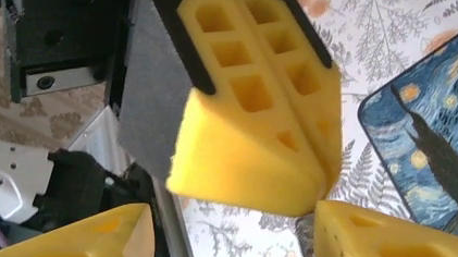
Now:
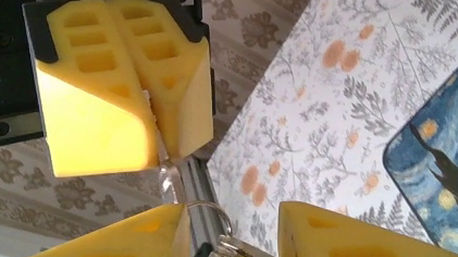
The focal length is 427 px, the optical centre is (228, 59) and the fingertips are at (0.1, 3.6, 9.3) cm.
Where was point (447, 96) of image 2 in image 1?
[434, 65]
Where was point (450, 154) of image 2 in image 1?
[429, 119]
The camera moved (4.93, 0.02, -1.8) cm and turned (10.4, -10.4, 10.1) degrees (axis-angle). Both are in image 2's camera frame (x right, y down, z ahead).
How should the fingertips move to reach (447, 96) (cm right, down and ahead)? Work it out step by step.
Same point in image 1: (434, 65)
Lens distortion: small
Corrected for the turn = (434, 65) rotated by (-10.4, 10.4, -10.1) degrees = (548, 100)
Disparity in x = 548 - 447 = 101 px
Pixels from centre = 548 - 228 = 320 px
Depth = (focal length · move right - pixels from centre · move ahead) / disparity = (427 · 4.93 - 320 · (-1.8)) / 101 = (2105.11 - (-576)) / 101 = 2681.11 / 101 = 26.5 cm
Right of the camera ≈ 13.7 cm
Down from the camera ≈ 2.3 cm
Offset = (right, down, depth) - fingertips = (13.7, 2.3, 26.5) - (0.1, 3.6, 9.3) = (13.6, -1.3, 17.2) cm
If I closed now, would that point be between the fingertips? no
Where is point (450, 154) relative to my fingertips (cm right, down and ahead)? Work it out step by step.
Same point in image 1: (429, 119)
Lens distortion: small
Corrected for the turn = (429, 119) rotated by (-10.4, 10.4, -10.1) degrees = (561, 163)
Disparity in x = 561 - 450 = 111 px
Pixels from centre = 561 - 228 = 333 px
Depth = (focal length · move right - pixels from centre · move ahead) / disparity = (427 · 4.93 - 333 · (-1.8)) / 111 = (2105.11 - (-599.4)) / 111 = 2704.51 / 111 = 24.4 cm
Right of the camera ≈ 12.9 cm
Down from the camera ≈ 5.5 cm
Offset = (right, down, depth) - fingertips = (12.9, 5.5, 24.4) - (0.1, 3.6, 9.3) = (12.8, 1.9, 15.1) cm
If I closed now, would that point be between the fingertips? no
